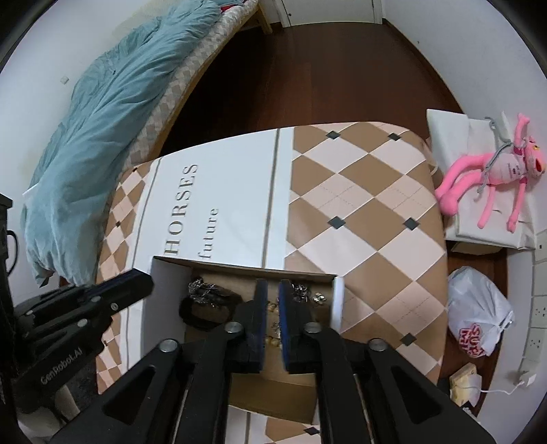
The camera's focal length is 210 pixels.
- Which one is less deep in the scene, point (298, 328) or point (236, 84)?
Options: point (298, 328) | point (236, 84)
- point (298, 328)
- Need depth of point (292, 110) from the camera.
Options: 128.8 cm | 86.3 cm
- 86.3 cm
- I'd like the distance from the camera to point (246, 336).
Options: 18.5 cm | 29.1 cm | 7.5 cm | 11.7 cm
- 7.5 cm
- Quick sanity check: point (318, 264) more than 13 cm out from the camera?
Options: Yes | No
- Yes
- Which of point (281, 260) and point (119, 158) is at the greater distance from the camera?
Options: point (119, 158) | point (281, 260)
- point (119, 158)
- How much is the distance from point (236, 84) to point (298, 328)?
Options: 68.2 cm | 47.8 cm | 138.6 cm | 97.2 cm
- 138.6 cm
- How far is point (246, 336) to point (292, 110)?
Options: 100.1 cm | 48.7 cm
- 100.1 cm
